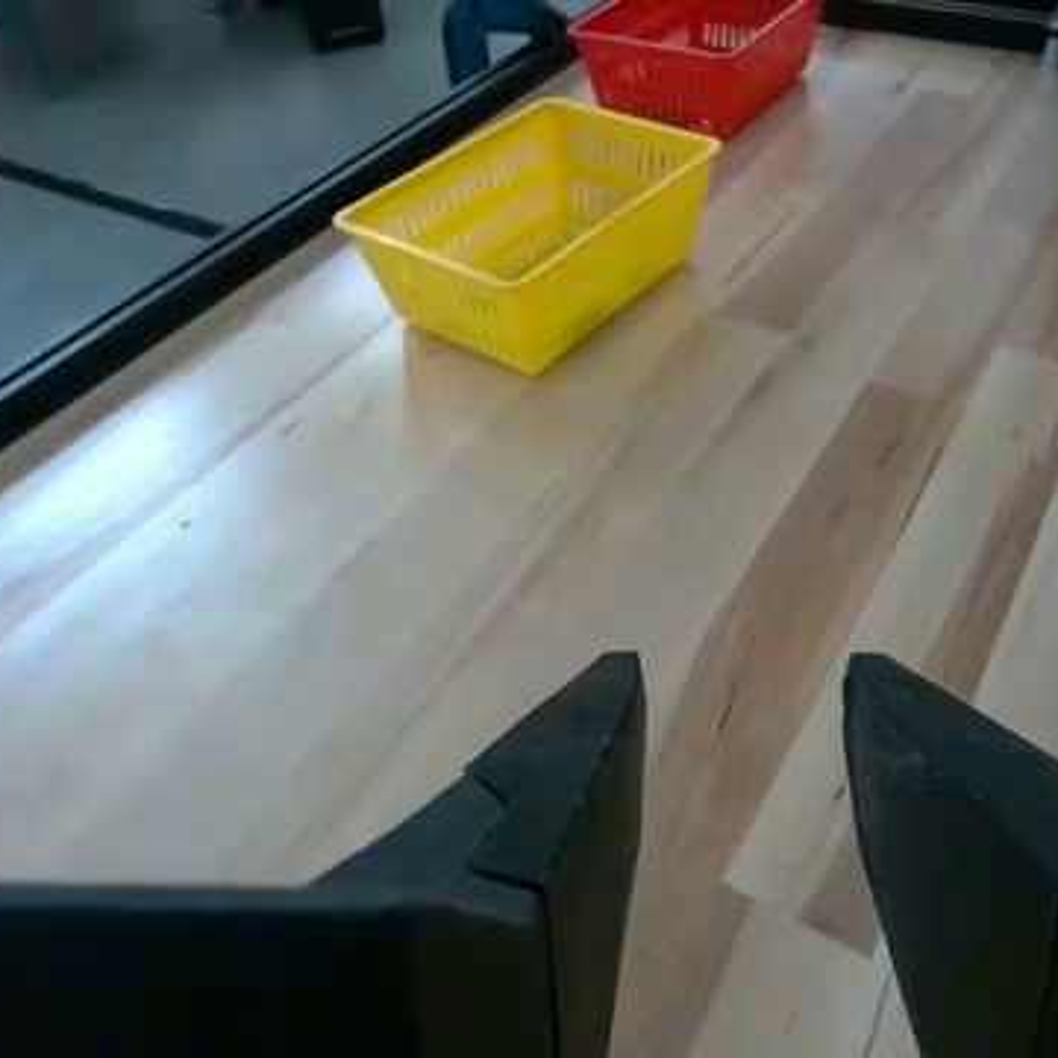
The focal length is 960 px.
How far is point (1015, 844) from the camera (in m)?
0.066
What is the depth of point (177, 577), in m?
0.354
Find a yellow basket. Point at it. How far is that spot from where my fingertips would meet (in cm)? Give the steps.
Where the fingertips would meet: at (755, 703), depth ~ 11.0 cm
Yellow basket: at (521, 236), depth ~ 50.3 cm
Ahead = object depth - fingertip depth = 50.3 - 11.0 = 39.3 cm
Right of the fingertips ~ -8.7 cm
Down from the fingertips ~ -17.8 cm
Distance = sqrt(ahead**2 + right**2 + down**2) = sqrt(39.3**2 + (-8.7)**2 + (-17.8)**2) = 44.0 cm
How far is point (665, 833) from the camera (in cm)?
27.6
